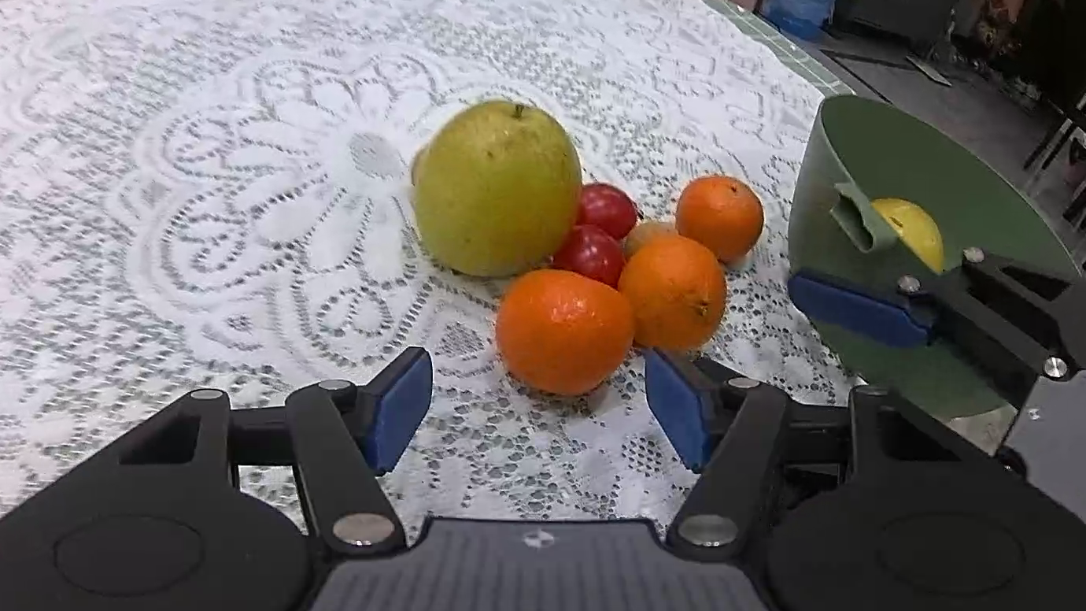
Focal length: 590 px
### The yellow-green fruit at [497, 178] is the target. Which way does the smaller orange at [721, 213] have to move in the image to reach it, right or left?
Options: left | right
left

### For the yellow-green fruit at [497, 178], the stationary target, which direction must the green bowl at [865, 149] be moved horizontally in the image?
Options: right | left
left

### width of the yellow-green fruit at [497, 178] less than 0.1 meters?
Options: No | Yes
Yes

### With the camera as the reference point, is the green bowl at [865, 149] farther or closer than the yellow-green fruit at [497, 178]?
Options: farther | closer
farther

